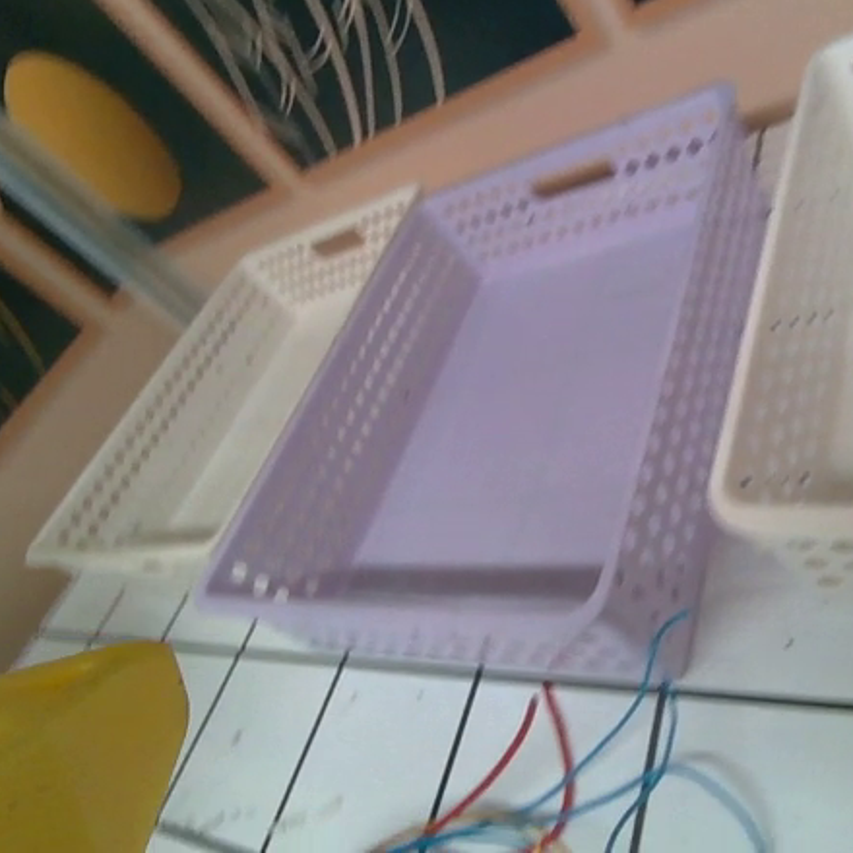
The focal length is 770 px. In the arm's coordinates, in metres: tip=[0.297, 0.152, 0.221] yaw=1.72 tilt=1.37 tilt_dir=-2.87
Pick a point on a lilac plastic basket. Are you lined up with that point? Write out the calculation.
Lilac plastic basket: pixel (477, 493)
Where the gripper would land if lowered straight down: below the picture
Offset right in the picture ≈ -0.166 m
Offset up in the picture ≈ 0.260 m
Picture right, in the arm's axes = (cos(yaw), sin(yaw)) = (cos(1.72), sin(1.72)) = (-0.149, 0.989)
Picture up, in the arm's axes = (-sin(yaw), cos(yaw)) = (-0.989, -0.149)
Move = offset right * picture right + offset up * picture up = -0.166 * (-0.149, 0.989) + 0.260 * (-0.989, -0.149) = (-0.232, -0.203) m
Goal = tip + move = (0.297, 0.152) + (-0.232, -0.203) = (0.065, -0.051) m
Length of the move = sqrt((-0.232)^2 + (-0.203)^2) = 0.308 m
Lined up (within 0.02 m)? 0.308 >= 0.02, so no
